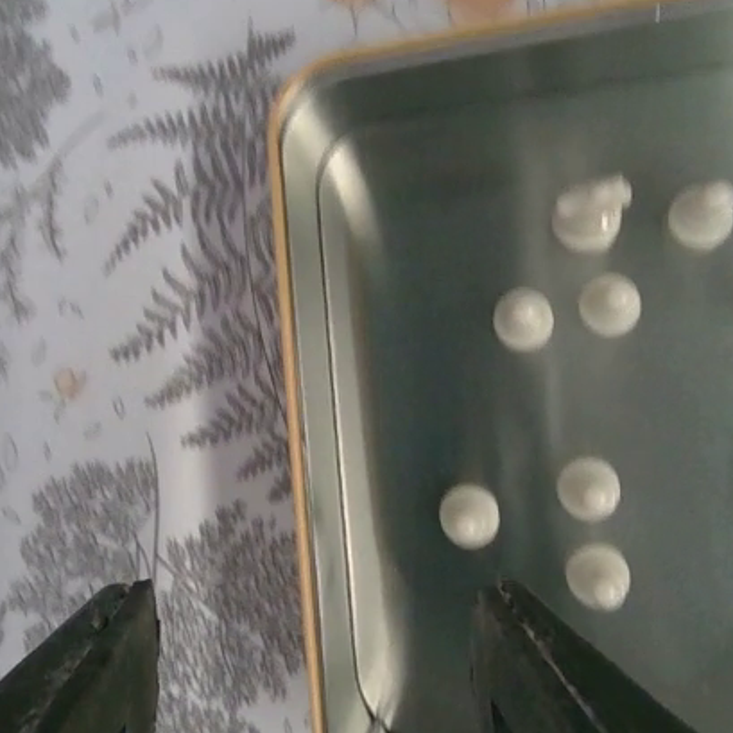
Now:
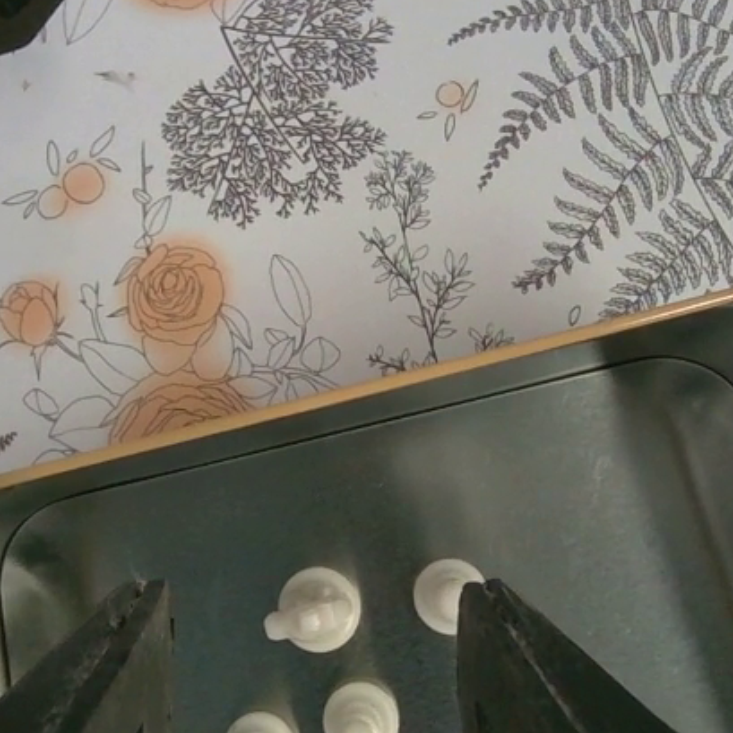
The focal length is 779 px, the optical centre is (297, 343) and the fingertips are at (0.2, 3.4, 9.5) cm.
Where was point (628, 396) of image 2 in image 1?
out of view
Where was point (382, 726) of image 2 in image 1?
[628, 309]
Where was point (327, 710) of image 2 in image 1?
[583, 293]
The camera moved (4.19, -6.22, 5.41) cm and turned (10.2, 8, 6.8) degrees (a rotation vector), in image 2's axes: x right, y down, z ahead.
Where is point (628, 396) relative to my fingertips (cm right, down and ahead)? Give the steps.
In image 1: out of view, so can't triangulate
Estimated depth ≈ 17.7 cm
Right of the camera = (x - centre x) * depth / focal length = (628 - 297) * 17.7 / 779 = 7.5 cm
Down from the camera = (y - centre y) * depth / focal length = (396 - 343) * 17.7 / 779 = 1.2 cm
Offset = (right, down, depth) - fingertips = (7.5, 1.2, 17.7) - (0.2, 3.4, 9.5) = (7.3, -2.2, 8.2) cm
Would the fingertips close on that exact spot? no
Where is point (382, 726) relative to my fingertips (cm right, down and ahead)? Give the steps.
In image 1: (628, 309)
Lens distortion: small
Without the rotation = (628, 309) rotated by (-10.2, -8, -6.8) degrees = (509, 415)
Shift in y = 415 - 726 = -311 px
Pixels from centre = 415 - 343 = 72 px
Depth = (focal length * move down - pixels from centre * move ahead) / shift = (779 * (-6.22) - 72 * 5.41) / (-311) = (-4845.38 - 389.52) / (-311) = -5234.9 / (-311) = 16.8 cm
Right of the camera = (x - centre x) * depth / focal length = (382 - 297) * 16.8 / 779 = 1.8 cm
Down from the camera = (y - centre y) * depth / focal length = (726 - 343) * 16.8 / 779 = 8.3 cm
Offset = (right, down, depth) - fingertips = (1.8, 8.3, 16.8) - (0.2, 3.4, 9.5) = (1.6, 4.9, 7.3) cm
Would the fingertips close on that exact spot? no
